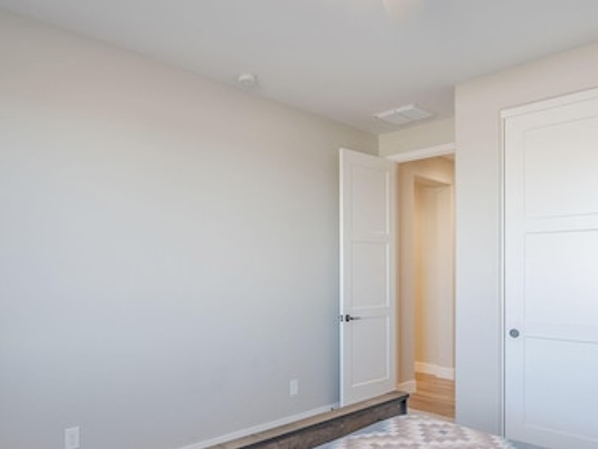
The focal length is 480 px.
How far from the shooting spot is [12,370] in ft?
6.97

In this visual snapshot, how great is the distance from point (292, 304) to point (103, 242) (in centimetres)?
160

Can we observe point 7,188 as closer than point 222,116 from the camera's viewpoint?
Yes

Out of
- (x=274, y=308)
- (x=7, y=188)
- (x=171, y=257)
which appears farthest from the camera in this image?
(x=274, y=308)

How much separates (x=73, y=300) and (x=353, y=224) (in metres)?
2.30

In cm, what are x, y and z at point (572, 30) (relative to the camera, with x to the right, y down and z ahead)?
(140, -99, 286)

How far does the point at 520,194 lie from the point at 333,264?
1.48m

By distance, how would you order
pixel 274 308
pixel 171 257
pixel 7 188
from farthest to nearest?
pixel 274 308 → pixel 171 257 → pixel 7 188

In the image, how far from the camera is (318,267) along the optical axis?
12.9 feet

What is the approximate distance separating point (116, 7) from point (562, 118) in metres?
2.52

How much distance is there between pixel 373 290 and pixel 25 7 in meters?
3.12

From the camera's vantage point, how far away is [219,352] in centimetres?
310

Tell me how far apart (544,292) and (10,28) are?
3.23 m

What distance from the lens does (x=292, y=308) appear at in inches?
144

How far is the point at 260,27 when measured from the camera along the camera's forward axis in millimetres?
2606

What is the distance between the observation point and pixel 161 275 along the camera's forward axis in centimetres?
281

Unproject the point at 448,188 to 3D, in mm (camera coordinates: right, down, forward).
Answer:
(1712, -401, 6063)

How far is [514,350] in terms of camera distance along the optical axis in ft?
10.1

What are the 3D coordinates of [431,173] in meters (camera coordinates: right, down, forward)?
(1.37, -0.52, 5.48)

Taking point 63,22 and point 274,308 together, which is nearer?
point 63,22

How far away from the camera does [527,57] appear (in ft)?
10.3

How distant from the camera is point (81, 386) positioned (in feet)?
7.83

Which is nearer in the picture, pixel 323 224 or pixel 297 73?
pixel 297 73
